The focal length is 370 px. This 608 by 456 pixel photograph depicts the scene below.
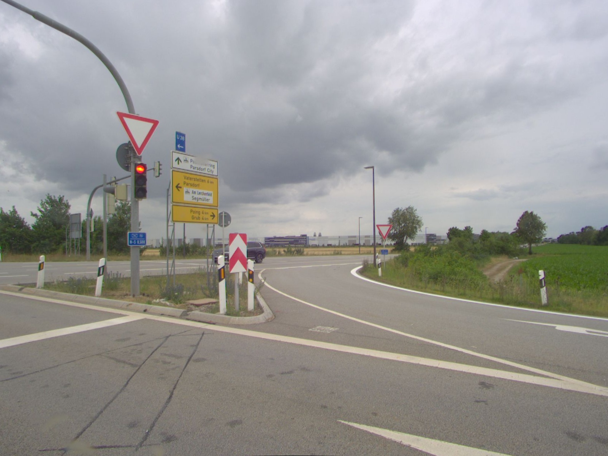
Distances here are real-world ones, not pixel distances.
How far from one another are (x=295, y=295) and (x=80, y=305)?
18.2 feet

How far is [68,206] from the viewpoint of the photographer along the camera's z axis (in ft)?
136

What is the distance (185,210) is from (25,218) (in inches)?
1461

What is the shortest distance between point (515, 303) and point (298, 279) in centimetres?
899

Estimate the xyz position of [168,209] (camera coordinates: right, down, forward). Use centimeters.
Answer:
(-458, -58, 1242)

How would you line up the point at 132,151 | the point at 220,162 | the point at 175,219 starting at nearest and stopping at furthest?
the point at 132,151
the point at 175,219
the point at 220,162

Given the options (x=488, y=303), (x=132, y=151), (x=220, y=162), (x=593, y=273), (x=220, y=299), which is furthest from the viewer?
(x=593, y=273)

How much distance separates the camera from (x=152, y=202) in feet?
39.7

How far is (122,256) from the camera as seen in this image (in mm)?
32316

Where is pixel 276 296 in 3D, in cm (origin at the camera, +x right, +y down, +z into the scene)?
(-75, 184, 1029)

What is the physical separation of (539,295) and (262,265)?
19447 mm

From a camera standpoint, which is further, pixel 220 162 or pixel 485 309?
pixel 220 162

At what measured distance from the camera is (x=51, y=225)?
38806 mm

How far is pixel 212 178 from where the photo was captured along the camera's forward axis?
13629mm

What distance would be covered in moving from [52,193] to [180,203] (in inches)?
1419

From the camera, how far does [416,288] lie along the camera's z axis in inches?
593

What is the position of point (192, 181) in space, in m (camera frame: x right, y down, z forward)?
(-3.87, -1.55, 12.88)

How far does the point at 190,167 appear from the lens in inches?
504

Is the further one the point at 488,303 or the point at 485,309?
the point at 488,303

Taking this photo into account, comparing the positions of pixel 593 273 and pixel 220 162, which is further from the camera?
pixel 593 273

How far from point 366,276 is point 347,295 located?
9.70 m

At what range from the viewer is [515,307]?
416 inches

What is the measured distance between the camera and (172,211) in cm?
1221
